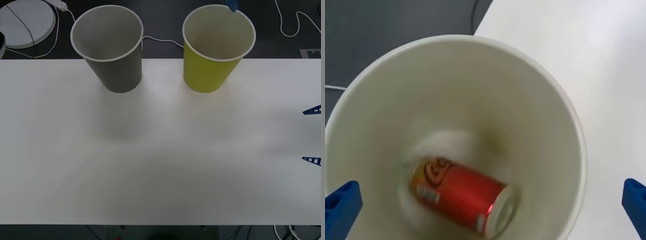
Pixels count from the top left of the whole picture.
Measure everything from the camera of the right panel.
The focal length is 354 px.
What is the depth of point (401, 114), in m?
0.37
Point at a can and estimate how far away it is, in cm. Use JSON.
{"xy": [461, 196], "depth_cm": 36.7}
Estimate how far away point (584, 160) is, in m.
0.29
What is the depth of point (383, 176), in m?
0.36
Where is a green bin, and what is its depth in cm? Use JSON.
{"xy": [551, 97], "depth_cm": 31.8}
